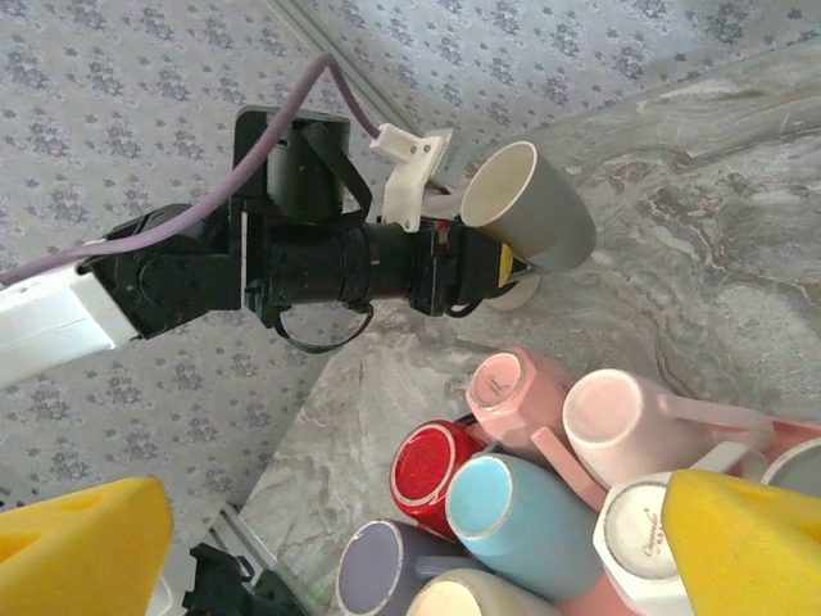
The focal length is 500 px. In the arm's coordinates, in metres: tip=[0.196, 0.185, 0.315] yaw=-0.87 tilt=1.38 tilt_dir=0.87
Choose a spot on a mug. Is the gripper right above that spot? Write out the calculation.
Mug: pixel (533, 205)
Where the gripper would land: below the image
Offset right in the image ≈ 0.006 m
Offset up in the image ≈ 0.284 m
Image right, in the arm's axes = (cos(yaw), sin(yaw)) = (cos(-0.87), sin(-0.87)) = (0.645, -0.764)
Image up, in the arm's axes = (-sin(yaw), cos(yaw)) = (0.764, 0.645)
Move = offset right * image right + offset up * image up = 0.006 * (0.645, -0.764) + 0.284 * (0.764, 0.645) = (0.221, 0.179) m
Goal = tip + move = (0.196, 0.185) + (0.221, 0.179) = (0.417, 0.364) m
Length of the move = sqrt(0.221^2 + 0.179^2) = 0.284 m
Lined up (within 0.02 m)? 0.284 >= 0.02, so no
